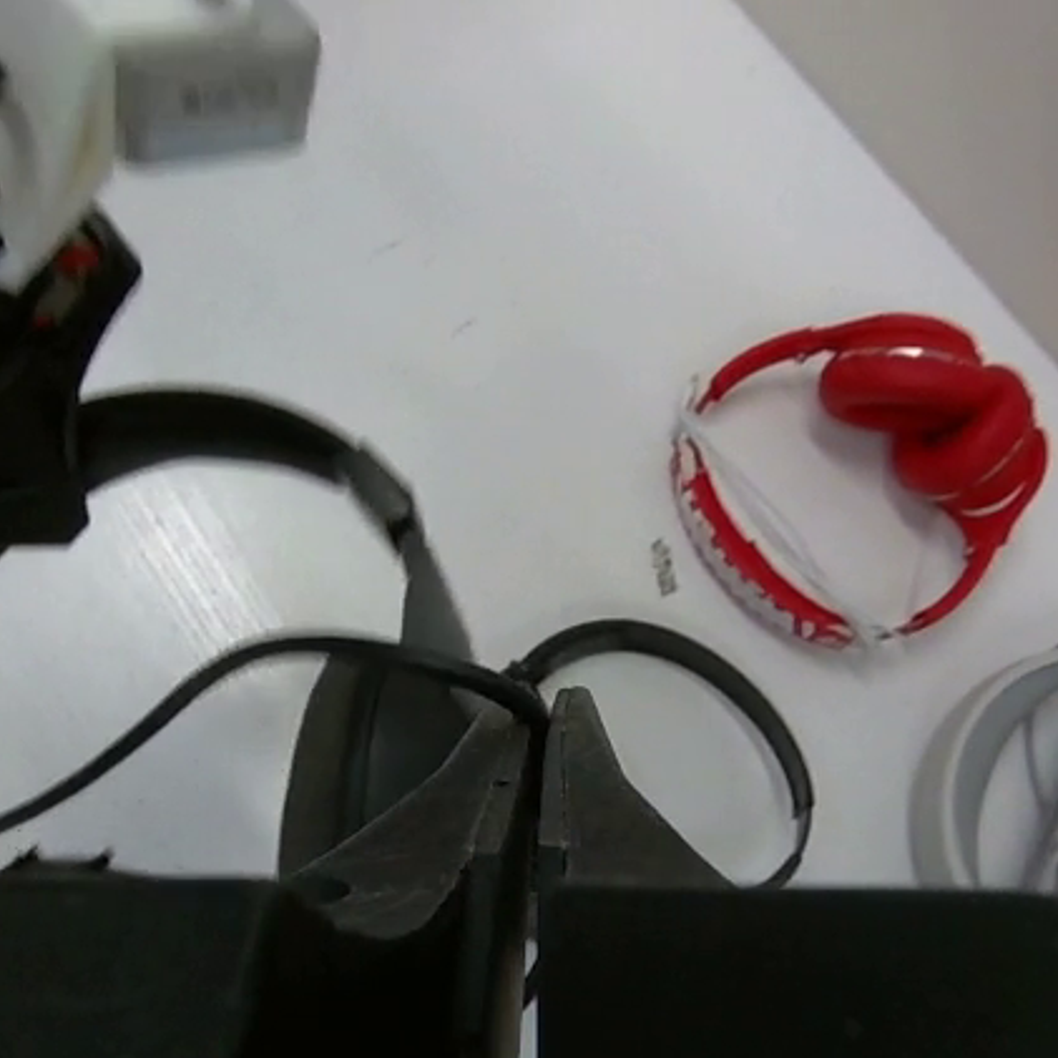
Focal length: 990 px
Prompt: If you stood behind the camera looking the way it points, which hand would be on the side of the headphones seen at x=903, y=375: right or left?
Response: right

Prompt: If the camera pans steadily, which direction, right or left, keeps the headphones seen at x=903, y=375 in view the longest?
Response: right

